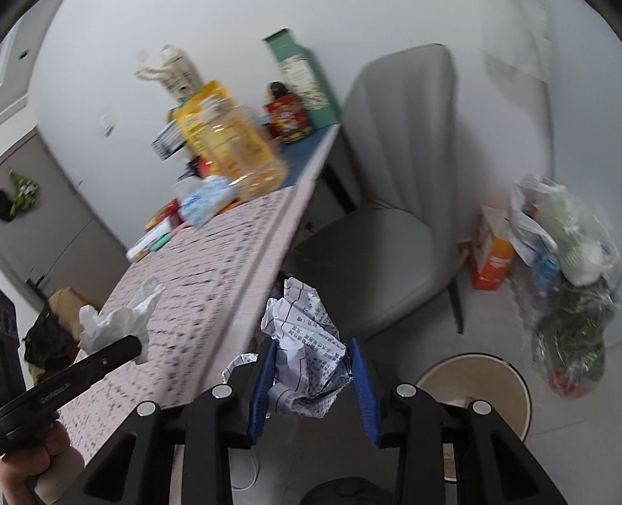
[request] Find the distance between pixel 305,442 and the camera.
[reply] 77.1 cm
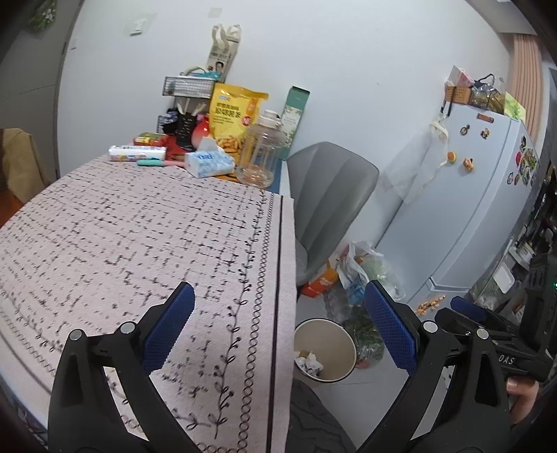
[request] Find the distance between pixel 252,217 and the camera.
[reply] 49.6 cm
